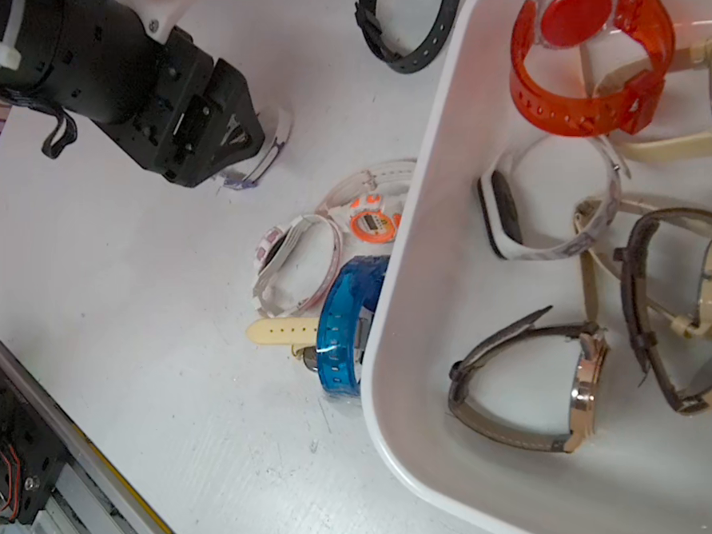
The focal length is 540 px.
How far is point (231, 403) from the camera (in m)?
0.363
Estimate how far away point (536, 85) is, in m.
0.268
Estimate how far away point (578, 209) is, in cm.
26.2
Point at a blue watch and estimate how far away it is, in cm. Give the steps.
Position in the image: (359, 280)
Edge pixels: (331, 394), (361, 257)
Span in pixels = sqrt((361 - 331)^2 + (394 - 257)^2) = 140 px
Physical span ≈ 6.8 cm
Distance = focal length * physical span / span in pixels = 540 * 6.8 / 140 = 26.2 cm
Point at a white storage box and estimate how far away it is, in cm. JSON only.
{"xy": [706, 516], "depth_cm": 21.6}
